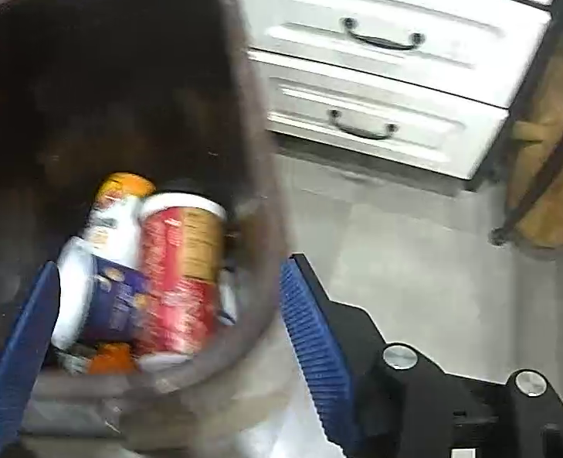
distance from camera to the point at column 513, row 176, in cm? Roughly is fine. Around 77 cm.
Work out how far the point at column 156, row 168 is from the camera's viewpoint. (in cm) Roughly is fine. Around 49 cm.
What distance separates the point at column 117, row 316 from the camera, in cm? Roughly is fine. Around 36 cm.
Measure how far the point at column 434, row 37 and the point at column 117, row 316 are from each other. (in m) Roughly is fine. Around 0.51 m.
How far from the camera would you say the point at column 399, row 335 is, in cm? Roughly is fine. Around 74 cm.
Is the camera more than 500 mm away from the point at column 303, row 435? Yep.
